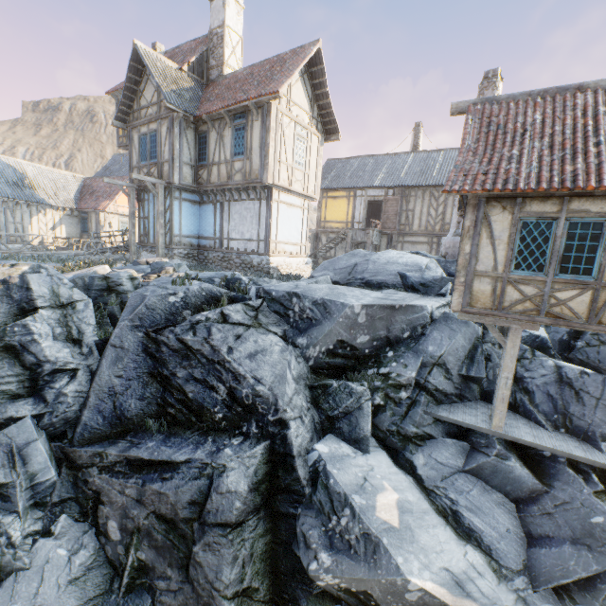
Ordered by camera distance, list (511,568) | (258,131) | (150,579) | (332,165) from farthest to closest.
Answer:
(332,165)
(258,131)
(511,568)
(150,579)

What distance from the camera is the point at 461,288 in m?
7.98

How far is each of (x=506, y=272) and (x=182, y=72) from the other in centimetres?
1755

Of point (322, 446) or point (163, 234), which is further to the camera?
point (163, 234)

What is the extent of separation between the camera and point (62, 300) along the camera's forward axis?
7.95 meters

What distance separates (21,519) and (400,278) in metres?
11.4

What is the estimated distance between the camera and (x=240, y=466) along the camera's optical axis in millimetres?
6445

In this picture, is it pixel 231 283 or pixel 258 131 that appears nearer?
pixel 231 283

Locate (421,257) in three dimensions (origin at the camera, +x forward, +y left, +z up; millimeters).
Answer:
(11289, -4427, 1711)

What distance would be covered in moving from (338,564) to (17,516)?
6.63 meters

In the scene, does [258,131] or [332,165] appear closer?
[258,131]

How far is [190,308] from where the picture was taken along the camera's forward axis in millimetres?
8312

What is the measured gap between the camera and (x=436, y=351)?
29.3ft

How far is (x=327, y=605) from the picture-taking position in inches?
275

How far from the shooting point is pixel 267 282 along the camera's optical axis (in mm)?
9477

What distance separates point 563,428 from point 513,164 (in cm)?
710

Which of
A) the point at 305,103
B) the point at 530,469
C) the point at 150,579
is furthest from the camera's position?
the point at 305,103

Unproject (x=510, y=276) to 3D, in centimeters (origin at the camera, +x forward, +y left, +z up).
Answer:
(738, -506, 66)

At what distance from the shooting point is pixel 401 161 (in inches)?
842

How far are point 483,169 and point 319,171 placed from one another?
931 cm

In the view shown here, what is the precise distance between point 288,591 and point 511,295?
869 cm

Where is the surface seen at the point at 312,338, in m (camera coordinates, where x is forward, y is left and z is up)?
(8.26, -0.27, -0.97)

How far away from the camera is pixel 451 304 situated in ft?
26.7
